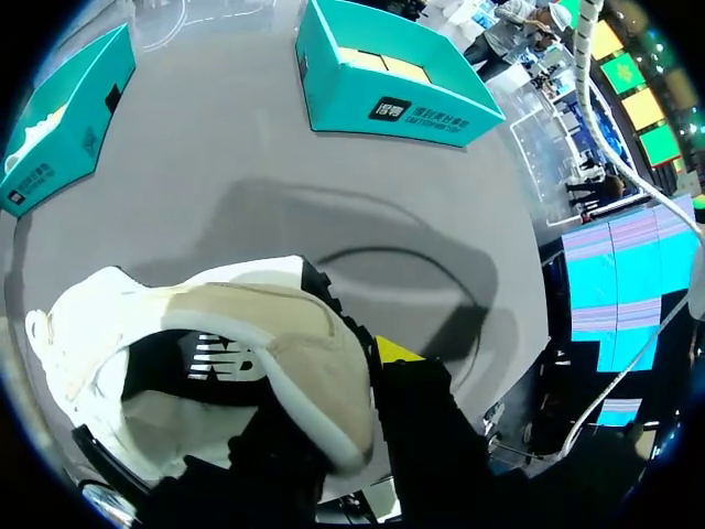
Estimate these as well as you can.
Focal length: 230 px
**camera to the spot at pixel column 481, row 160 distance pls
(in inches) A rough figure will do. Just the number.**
20

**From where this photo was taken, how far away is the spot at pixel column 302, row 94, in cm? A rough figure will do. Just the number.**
34

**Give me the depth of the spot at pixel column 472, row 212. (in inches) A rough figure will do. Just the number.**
17

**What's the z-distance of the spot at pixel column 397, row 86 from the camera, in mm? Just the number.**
256

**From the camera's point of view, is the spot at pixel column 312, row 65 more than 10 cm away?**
Yes.

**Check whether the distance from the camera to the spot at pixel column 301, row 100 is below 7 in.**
No.

